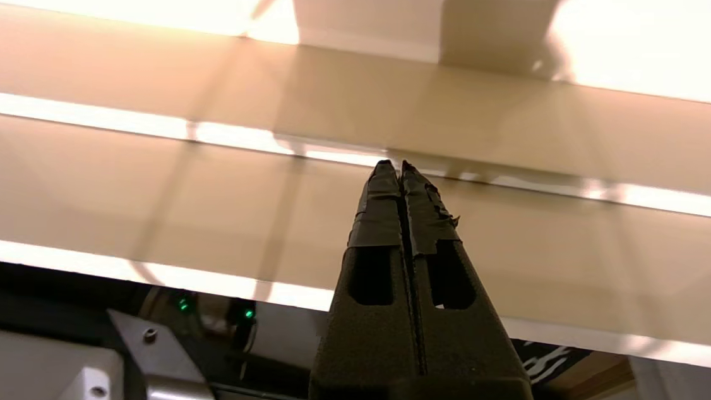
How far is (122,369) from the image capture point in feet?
1.04

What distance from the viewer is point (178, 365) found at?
318 millimetres

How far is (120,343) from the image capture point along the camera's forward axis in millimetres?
324

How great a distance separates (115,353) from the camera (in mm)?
315

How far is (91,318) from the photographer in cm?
33.6

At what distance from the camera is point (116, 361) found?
1.026 feet

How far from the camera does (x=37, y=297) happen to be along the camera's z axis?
34.3 cm
